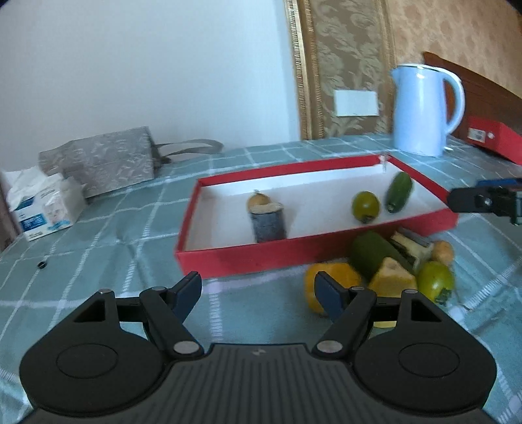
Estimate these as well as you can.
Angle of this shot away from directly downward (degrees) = 61
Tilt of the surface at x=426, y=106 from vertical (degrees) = 8
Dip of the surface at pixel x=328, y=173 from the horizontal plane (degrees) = 70
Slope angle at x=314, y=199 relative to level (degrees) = 1
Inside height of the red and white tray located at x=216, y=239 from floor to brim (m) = 0.031
